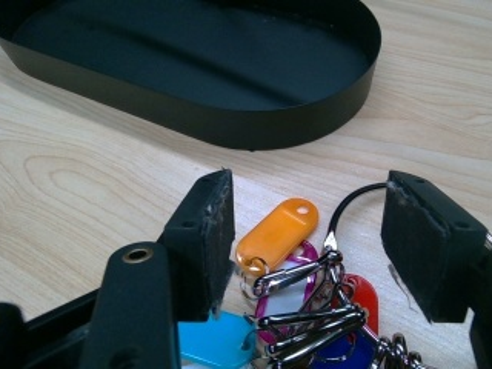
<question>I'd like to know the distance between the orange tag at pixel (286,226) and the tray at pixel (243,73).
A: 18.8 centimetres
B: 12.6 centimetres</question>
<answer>B</answer>
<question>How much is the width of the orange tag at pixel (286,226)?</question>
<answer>2.0 centimetres</answer>
